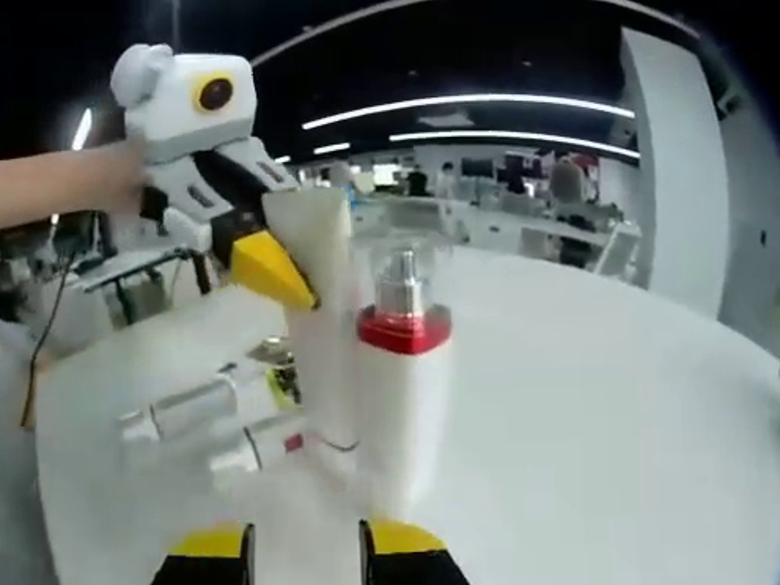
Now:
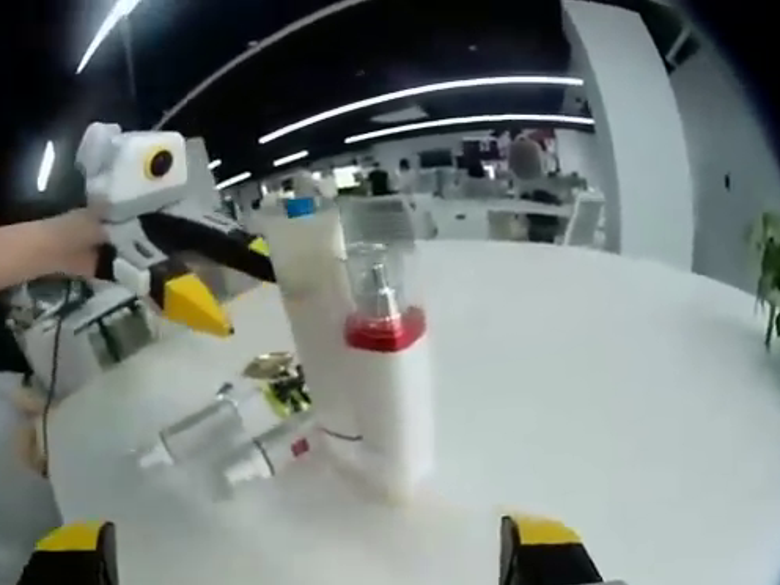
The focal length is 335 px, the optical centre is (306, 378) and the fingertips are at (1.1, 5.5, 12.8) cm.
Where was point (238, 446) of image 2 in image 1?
[228, 432]
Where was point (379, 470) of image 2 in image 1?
[373, 482]
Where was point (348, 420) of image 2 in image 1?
[345, 425]
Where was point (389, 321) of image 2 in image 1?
[410, 318]
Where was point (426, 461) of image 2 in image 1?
[426, 479]
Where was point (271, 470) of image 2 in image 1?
[258, 464]
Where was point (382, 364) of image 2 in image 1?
[396, 366]
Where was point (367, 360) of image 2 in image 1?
[378, 360]
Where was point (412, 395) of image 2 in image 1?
[423, 404]
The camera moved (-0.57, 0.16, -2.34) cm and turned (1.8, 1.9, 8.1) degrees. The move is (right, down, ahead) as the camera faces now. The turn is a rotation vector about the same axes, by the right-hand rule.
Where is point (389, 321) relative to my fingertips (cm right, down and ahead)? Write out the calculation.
Match in image 1: (410, 318)
Lens distortion: small
Without the rotation = (410, 318) rotated by (-1.8, -1.9, -8.1) degrees = (389, 316)
Parallax in y = 316 − 321 = -5 px, too small to triangulate
Depth by eye ≈ 15.9 cm
Right of the camera ≈ 4.1 cm
Down from the camera ≈ -2.8 cm
Offset = (right, down, depth) − fingertips = (4.1, -2.8, 15.9) − (1.1, 5.5, 12.8) = (3.0, -8.3, 3.1) cm
If I closed now, would that point be between the fingertips? no
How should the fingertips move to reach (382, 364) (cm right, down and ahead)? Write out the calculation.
Match in image 1: (396, 366)
Lens distortion: small
Without the rotation = (396, 366) rotated by (-1.8, -1.9, -8.1) degrees = (382, 365)
Parallax in y = 365 − 364 = 1 px, too small to triangulate
Depth by eye ≈ 16.5 cm
Right of the camera = (x − centre x) × depth / focal length = (382 − 306) × 16.5 / 335 = 3.7 cm
Down from the camera = (y − centre y) × depth / focal length = (364 − 378) × 16.5 / 335 = -0.7 cm
Offset = (right, down, depth) − fingertips = (3.7, -0.7, 16.5) − (1.1, 5.5, 12.8) = (2.6, -6.2, 3.7) cm
If I closed now, would that point be between the fingertips? no
